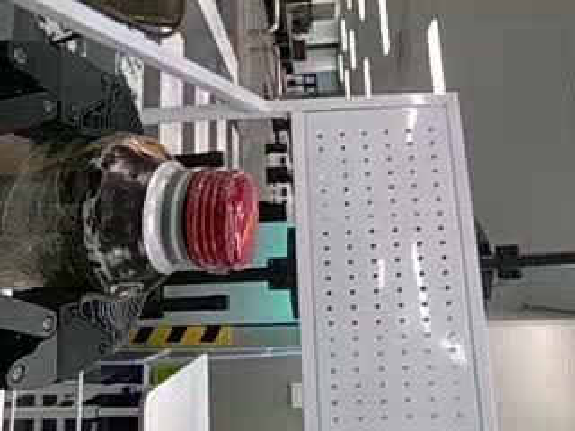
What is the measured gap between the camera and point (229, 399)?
203.5cm

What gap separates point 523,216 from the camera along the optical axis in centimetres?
270.6

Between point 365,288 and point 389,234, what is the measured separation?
63 mm

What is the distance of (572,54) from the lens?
2.210m

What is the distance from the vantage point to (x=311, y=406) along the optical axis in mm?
400

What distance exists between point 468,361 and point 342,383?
0.427ft

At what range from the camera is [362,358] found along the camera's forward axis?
406 millimetres

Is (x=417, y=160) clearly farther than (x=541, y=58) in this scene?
No

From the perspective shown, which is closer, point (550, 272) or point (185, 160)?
point (185, 160)

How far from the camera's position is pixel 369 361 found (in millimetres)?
405

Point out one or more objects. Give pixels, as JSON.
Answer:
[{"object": "red-capped bottle", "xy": [61, 216]}]

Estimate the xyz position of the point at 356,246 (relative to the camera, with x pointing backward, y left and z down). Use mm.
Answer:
(-422, -74, 34)

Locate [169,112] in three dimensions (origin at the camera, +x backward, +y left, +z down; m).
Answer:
(-0.465, 0.142, -0.125)

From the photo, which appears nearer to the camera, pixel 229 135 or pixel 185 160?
pixel 185 160

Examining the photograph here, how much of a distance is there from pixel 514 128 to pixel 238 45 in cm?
509.4

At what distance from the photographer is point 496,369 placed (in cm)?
192.6

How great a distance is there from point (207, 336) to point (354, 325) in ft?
5.824

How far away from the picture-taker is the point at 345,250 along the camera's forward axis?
0.423 m
